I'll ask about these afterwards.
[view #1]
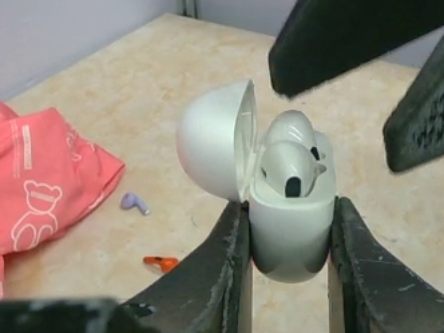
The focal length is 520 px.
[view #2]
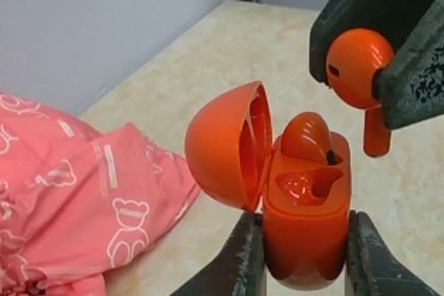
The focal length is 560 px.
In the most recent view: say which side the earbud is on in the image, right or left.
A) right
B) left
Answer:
A
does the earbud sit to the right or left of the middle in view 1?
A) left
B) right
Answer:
B
